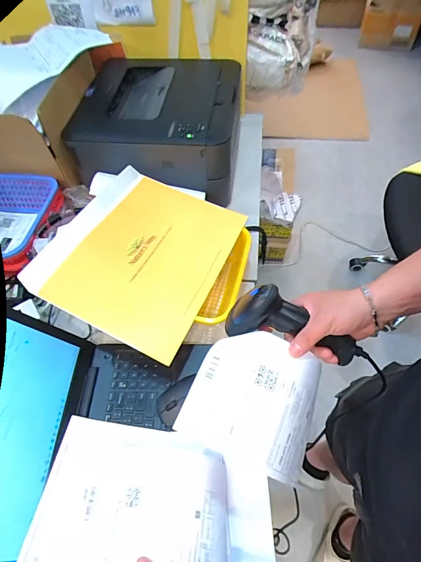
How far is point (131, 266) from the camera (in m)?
0.620
